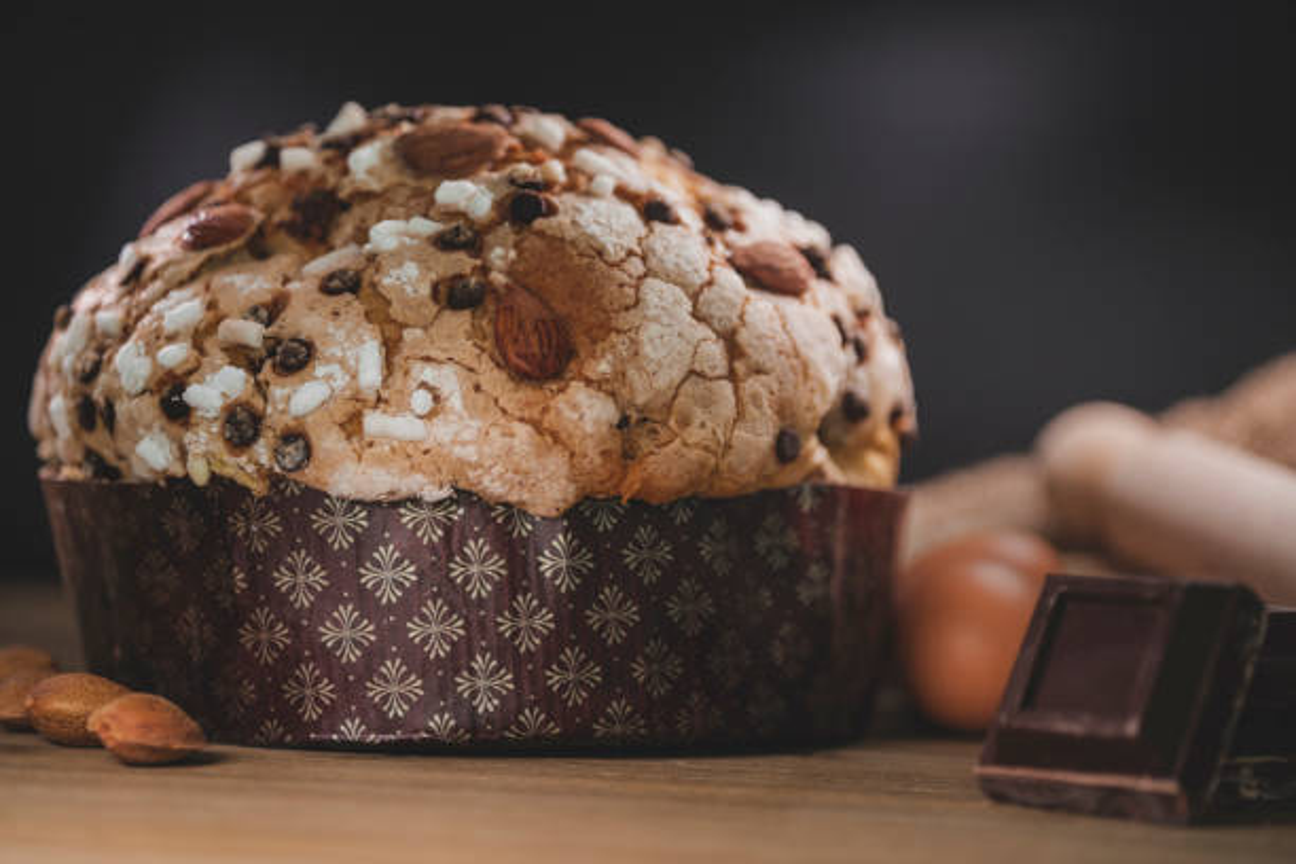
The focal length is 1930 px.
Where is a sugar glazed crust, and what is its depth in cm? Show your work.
Location: (475, 327)
Edge pixels: (56, 320), (894, 333)
Size in pixels = √((894 − 56)² + (333 − 320)²) = 838 px
Actual size ≈ 16.3 cm
Depth = focal length × actual size ÷ size in pixels = 1930 × 16.3 ÷ 838 = 37.5 cm
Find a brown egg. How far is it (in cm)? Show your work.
Location: (968, 621)
Edge pixels: (932, 718), (1002, 532)
Size in pixels = √((1002 − 932)² + (718 − 532)²) = 199 px
Actual size ≈ 4.6 cm
Depth = focal length × actual size ÷ size in pixels = 1930 × 4.6 ÷ 199 = 44.6 cm
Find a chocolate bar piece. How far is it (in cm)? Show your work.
Location: (1146, 699)
Edge pixels: (994, 725), (1294, 682)
Size in pixels = √((1294 − 994)² + (725 − 682)²) = 303 px
Actual size ≈ 5.1 cm
Depth = focal length × actual size ÷ size in pixels = 1930 × 5.1 ÷ 303 = 32.5 cm
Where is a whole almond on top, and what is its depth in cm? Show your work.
Location: (452, 147)
Edge pixels: (397, 151), (511, 140)
Size in pixels = √((511 − 397)² + (151 − 140)²) = 115 px
Actual size ≈ 2.3 cm
Depth = focal length × actual size ÷ size in pixels = 1930 × 2.3 ÷ 115 = 38.6 cm
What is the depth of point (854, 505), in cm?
40.1
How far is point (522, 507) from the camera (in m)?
0.37
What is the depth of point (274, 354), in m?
0.37
